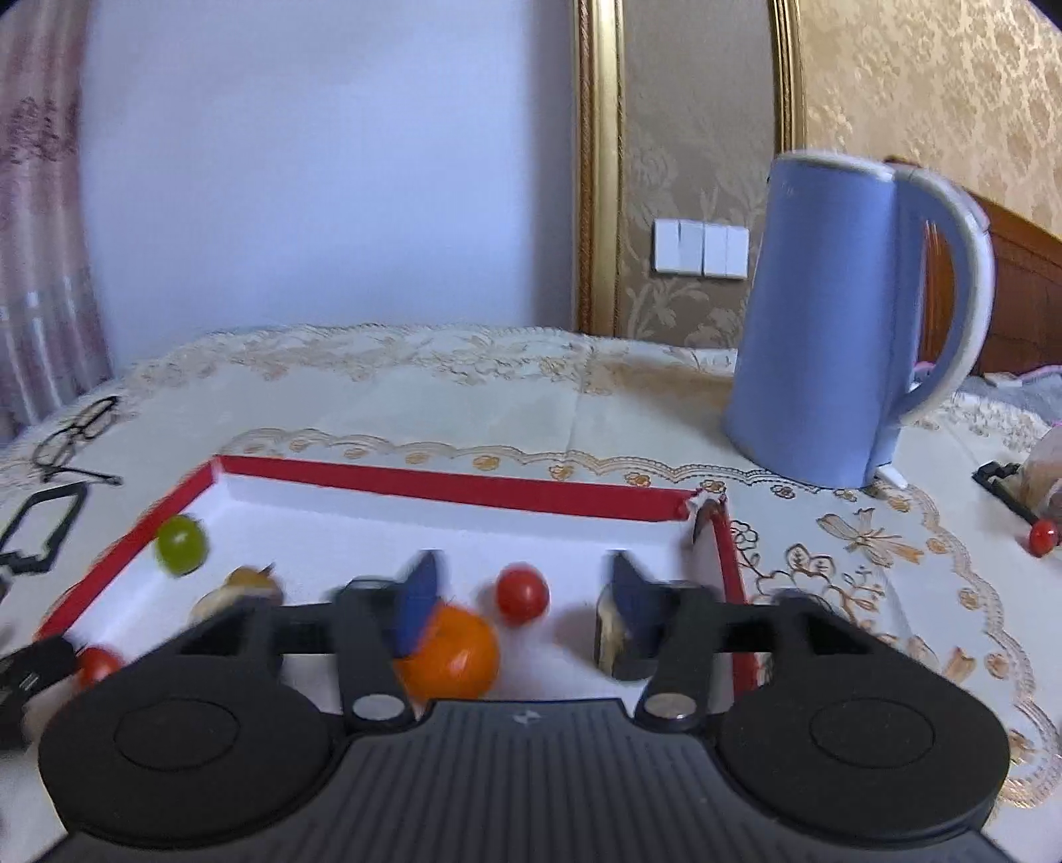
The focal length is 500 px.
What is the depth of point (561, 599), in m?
0.23
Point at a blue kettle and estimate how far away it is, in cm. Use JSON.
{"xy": [820, 405], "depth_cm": 29.5}
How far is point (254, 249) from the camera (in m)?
0.87
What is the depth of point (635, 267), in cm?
79.8
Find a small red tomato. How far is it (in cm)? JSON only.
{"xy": [522, 591], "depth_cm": 21.3}
